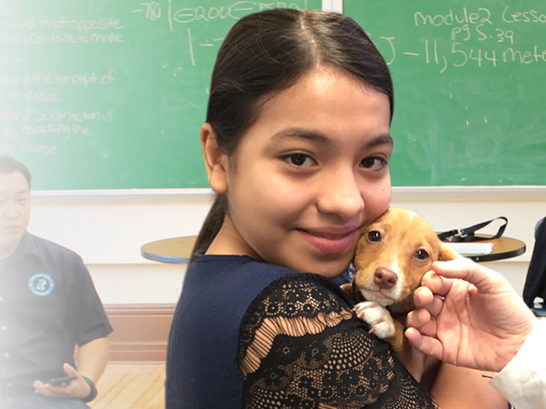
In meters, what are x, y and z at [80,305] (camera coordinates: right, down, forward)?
(-0.86, 0.45, 2.57)

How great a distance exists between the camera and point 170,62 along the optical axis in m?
3.61

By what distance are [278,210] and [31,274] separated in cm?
190

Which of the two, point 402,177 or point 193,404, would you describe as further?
point 402,177

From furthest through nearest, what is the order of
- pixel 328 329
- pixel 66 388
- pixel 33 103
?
1. pixel 33 103
2. pixel 66 388
3. pixel 328 329

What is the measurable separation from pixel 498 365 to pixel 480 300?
10cm

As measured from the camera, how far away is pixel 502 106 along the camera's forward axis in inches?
143

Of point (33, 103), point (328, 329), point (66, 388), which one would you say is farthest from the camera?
point (33, 103)

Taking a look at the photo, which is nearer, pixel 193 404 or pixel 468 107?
pixel 193 404

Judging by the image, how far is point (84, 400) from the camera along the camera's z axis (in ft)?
7.63

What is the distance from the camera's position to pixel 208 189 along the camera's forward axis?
3609 millimetres

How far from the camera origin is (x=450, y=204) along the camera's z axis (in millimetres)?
3641

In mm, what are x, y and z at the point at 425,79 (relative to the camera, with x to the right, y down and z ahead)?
(955, -787, 3630)

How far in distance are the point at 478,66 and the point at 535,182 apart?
2.66ft

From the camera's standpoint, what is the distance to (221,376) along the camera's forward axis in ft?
2.31

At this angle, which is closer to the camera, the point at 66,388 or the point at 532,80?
the point at 66,388

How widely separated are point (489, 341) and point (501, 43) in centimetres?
317

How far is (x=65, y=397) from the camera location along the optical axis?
7.04 feet

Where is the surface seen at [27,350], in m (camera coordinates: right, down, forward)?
(-0.98, 0.58, 2.28)

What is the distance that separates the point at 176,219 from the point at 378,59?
115 inches

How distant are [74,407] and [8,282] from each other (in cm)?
61

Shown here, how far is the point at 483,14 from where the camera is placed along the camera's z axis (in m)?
3.62

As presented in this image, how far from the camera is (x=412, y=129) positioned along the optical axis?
3637 millimetres
